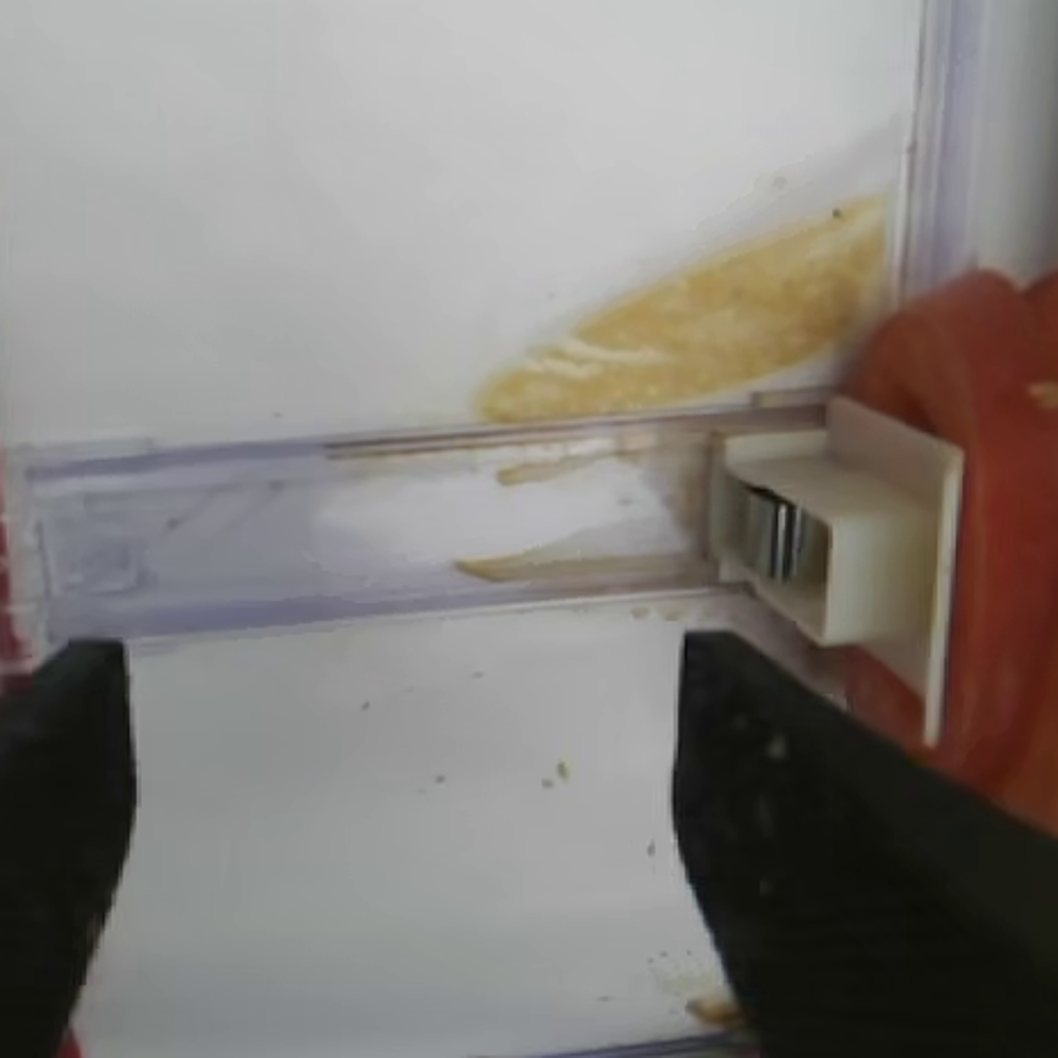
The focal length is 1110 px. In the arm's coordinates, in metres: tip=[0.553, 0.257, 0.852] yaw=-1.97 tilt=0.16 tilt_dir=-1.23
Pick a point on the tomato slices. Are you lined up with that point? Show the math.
Tomato slices: pixel (1011, 513)
Going straight down, the gripper lands at: (347, 502)
Gap right in the image ≈ 0.085 m
Gap up in the image ≈ 0.012 m
Image right, in the arm's axes = (cos(yaw), sin(yaw)) = (cos(-1.97), sin(-1.97)) = (-0.389, -0.921)
Image up, in the arm's axes = (-sin(yaw), cos(yaw)) = (0.921, -0.389)
Move = gap right × image right + gap up × image up = 0.085 × (-0.389, -0.921) + 0.012 × (0.921, -0.389) = (-0.022, -0.083) m
New position = tip + move = (0.553, 0.257) + (-0.022, -0.083) = (0.531, 0.174) m
Distance to move = √((-0.022)² + (-0.083)²) = 0.086 m
Lined up (within 0.02 m)? 0.086 ≥ 0.02, so no
